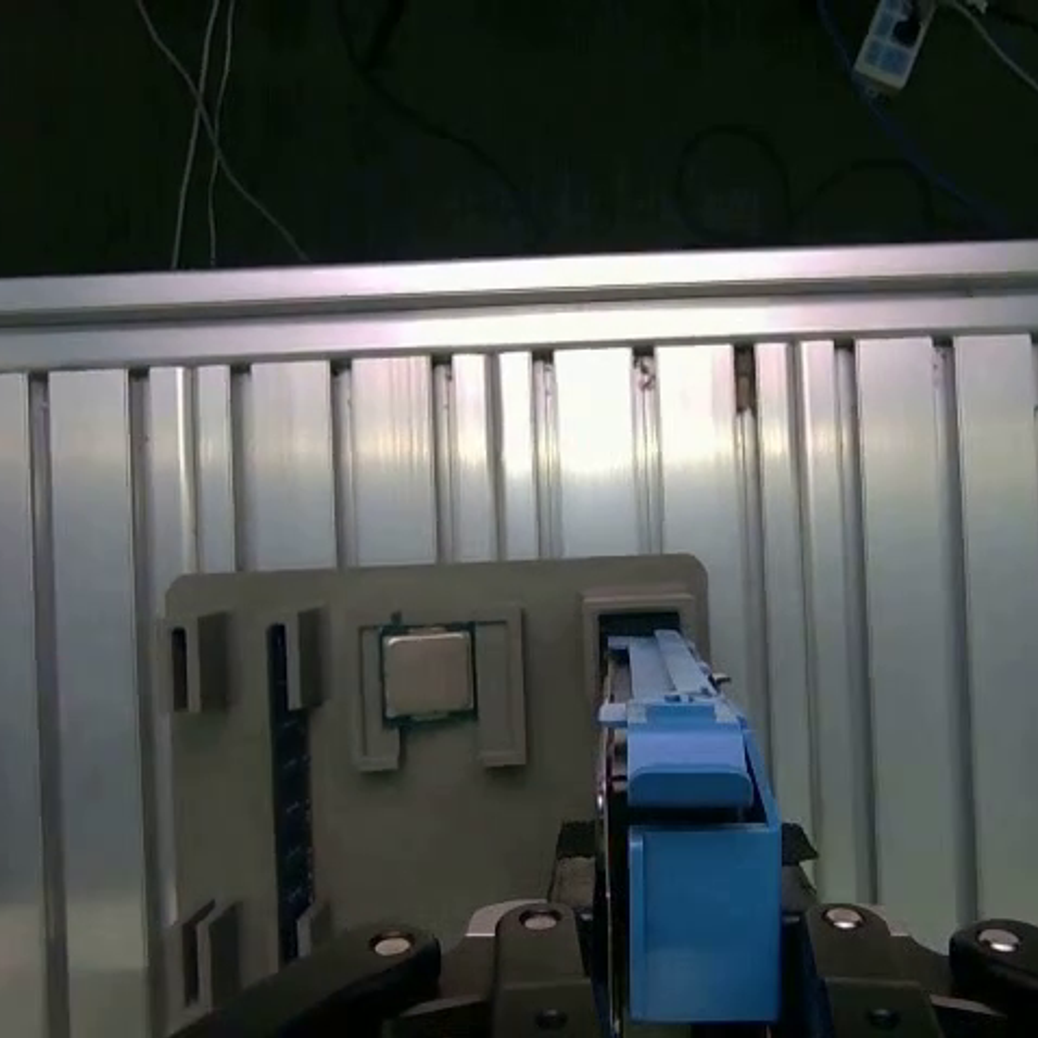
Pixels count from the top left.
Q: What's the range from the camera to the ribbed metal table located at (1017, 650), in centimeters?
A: I'd estimate 34.3 cm.
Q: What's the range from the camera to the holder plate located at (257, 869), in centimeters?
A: I'd estimate 32.6 cm.
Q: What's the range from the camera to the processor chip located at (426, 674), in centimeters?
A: I'd estimate 32.0 cm.
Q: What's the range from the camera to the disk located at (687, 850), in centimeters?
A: I'd estimate 11.8 cm.
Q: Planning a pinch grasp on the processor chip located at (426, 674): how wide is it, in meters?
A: Best guess: 0.032 m.
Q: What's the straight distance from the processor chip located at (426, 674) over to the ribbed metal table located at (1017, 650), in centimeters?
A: I get 23.2 cm.
